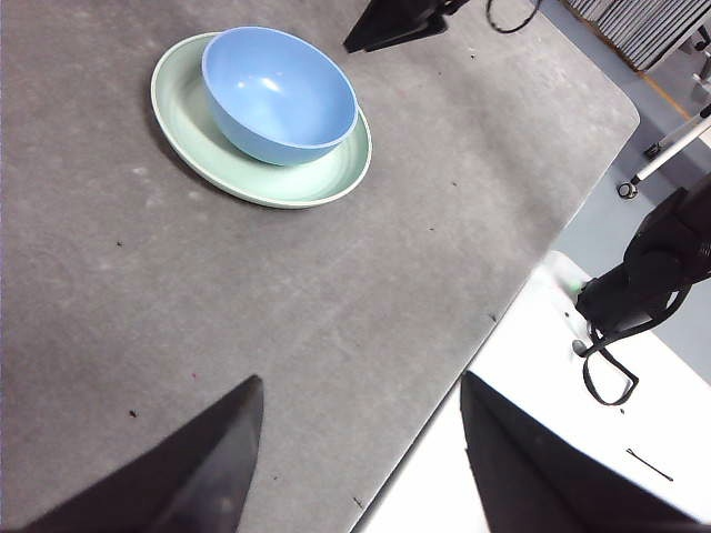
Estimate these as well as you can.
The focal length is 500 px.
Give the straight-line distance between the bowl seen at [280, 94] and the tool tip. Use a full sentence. Distance from the claw tips to the bowl seen at [280, 94] is estimated at 43 cm.
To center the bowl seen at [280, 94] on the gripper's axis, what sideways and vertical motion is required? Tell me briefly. It's 8 cm to the left and 6 cm up.
